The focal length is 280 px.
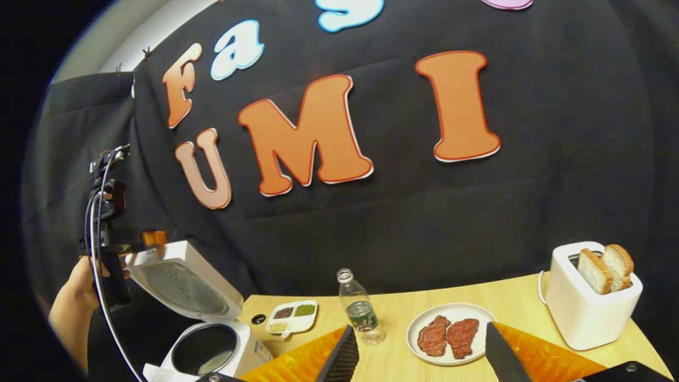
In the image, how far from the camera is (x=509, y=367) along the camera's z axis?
8.0cm

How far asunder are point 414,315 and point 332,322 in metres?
0.231

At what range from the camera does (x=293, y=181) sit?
78.5 cm

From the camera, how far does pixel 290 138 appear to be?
2.442ft

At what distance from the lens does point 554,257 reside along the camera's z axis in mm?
402

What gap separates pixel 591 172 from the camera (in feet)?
1.592

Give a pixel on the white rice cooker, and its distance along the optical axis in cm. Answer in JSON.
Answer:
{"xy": [211, 350], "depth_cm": 43.4}

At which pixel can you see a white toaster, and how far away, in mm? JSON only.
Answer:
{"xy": [590, 305], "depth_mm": 238}

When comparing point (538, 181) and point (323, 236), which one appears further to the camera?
point (323, 236)

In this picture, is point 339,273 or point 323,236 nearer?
point 339,273

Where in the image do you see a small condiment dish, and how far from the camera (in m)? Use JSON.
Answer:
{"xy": [291, 315], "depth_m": 0.743}

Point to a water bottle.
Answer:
(358, 309)

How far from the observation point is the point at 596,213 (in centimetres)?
50.3

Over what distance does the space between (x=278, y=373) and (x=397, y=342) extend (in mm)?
536

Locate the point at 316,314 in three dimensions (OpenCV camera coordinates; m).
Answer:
(-0.088, 0.406, 0.731)

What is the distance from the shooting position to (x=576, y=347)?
25.5 centimetres

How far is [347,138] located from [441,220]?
35.1 cm

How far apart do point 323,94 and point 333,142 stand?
149 millimetres

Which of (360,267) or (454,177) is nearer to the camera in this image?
(454,177)

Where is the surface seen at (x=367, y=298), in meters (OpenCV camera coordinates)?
(0.048, 0.254, 0.527)

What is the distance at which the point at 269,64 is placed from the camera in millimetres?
709
